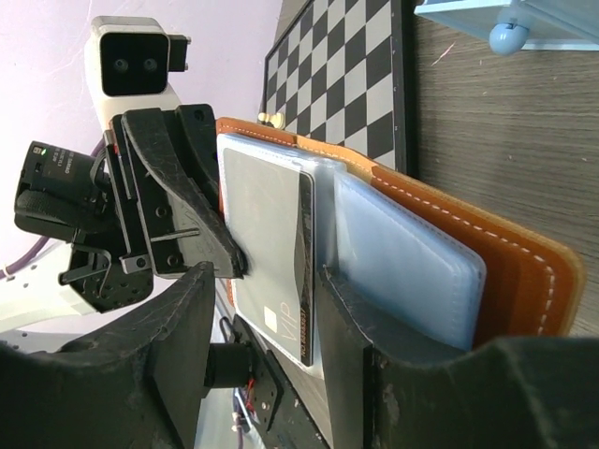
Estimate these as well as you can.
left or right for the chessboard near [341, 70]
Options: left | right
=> right
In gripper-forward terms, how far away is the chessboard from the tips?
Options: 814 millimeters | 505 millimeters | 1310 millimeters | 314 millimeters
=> 314 millimeters
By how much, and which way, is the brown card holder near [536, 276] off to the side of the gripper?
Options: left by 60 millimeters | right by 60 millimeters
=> right by 60 millimeters
